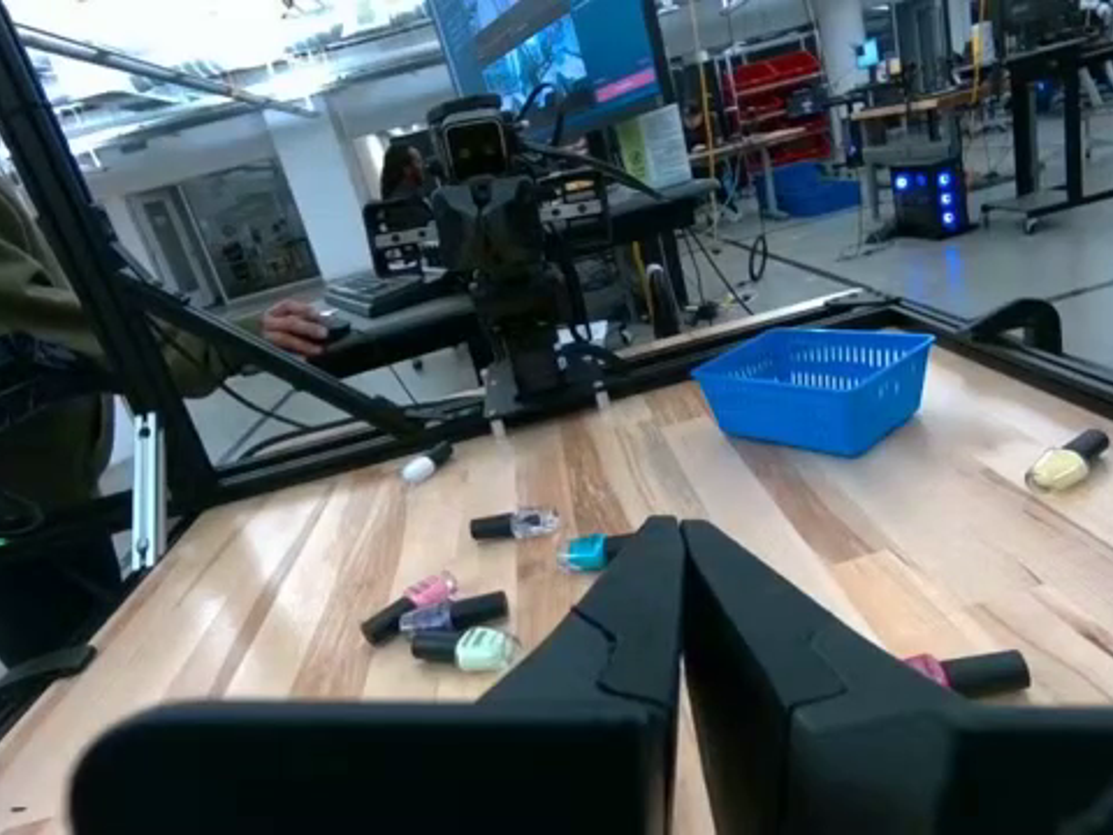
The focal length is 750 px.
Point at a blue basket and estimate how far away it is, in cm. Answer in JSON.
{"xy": [817, 390], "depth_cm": 50.3}
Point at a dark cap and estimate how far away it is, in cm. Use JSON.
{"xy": [434, 645], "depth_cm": 41.2}
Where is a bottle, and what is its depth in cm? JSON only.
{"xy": [481, 650], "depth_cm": 39.9}
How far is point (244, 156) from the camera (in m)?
4.451
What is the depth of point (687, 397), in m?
0.716
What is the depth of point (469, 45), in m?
1.342
